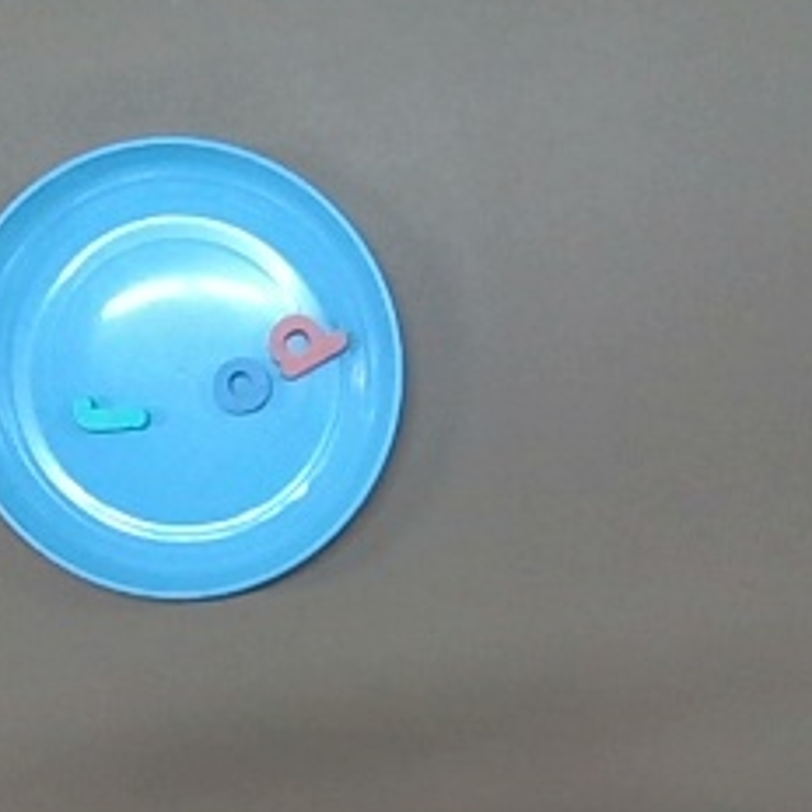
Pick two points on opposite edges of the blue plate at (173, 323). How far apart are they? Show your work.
True span: about 19.8 cm
Opposite edges: (175, 138), (175, 596)
Apparent span = 596 - 138 = 458 px
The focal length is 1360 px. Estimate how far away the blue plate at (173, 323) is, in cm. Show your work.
Depth = focal length * true span / apparent span = 1360 * 19.8 / 458 = 58.8 cm
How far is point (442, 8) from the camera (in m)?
0.588
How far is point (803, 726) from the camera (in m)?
0.634
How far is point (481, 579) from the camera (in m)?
0.625
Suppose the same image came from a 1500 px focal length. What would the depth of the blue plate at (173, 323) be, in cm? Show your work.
Depth = focal length * true span / apparent span = 1500 * 19.8 / 458 = 64.8 cm
